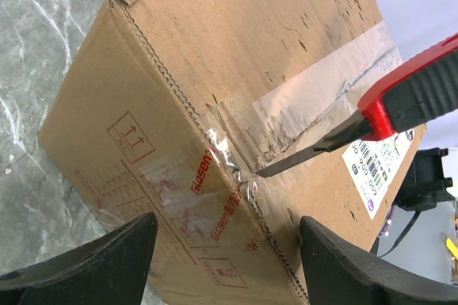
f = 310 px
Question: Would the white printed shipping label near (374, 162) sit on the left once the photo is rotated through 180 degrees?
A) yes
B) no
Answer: A)

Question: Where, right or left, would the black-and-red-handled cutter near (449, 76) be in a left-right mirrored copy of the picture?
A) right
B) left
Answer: B)

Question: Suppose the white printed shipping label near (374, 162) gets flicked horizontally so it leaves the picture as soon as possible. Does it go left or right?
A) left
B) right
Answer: B)

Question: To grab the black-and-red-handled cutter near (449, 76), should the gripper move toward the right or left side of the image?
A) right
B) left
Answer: A)

